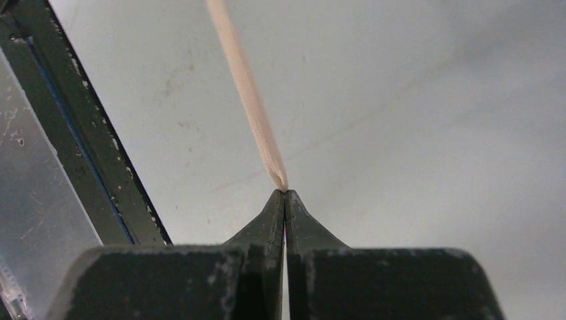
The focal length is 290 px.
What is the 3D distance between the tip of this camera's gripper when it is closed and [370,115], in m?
0.107

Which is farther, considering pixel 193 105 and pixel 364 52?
pixel 193 105

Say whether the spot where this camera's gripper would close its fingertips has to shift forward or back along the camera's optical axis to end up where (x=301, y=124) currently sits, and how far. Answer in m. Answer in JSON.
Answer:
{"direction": "forward", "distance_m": 0.091}

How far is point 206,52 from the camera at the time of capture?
0.261 meters

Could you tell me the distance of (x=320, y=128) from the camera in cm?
23.5

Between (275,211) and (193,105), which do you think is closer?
(275,211)

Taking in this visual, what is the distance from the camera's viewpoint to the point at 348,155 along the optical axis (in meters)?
0.231

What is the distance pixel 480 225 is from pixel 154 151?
0.314 m

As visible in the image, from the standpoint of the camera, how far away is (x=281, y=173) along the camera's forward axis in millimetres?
260

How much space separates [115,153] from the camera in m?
0.345

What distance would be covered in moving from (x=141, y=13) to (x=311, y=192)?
24.1 cm

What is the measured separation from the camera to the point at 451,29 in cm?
18.2

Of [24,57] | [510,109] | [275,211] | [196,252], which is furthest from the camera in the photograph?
[24,57]

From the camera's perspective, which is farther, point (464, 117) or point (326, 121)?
point (326, 121)

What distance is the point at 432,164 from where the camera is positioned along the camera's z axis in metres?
0.207

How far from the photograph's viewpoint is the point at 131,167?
342mm

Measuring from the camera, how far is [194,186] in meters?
0.308

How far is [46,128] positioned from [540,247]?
54.5cm

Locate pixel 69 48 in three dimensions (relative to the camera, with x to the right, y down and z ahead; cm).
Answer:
(-25.5, -13.2, 33.5)

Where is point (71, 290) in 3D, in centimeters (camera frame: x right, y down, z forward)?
(-2.4, 1.4, 3.1)

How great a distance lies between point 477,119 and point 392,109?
0.054 m

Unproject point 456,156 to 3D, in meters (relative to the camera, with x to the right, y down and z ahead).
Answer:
(0.119, -0.003, 0.199)

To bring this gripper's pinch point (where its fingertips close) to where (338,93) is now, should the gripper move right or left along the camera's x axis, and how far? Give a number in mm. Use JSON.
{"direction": "right", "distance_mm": 42}

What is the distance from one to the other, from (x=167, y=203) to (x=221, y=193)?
82 mm

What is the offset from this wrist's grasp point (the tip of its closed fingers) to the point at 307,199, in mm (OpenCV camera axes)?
(20, 16, 107)

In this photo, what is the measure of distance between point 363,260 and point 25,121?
537 mm

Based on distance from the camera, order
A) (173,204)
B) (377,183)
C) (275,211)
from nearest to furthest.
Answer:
(275,211) < (377,183) < (173,204)
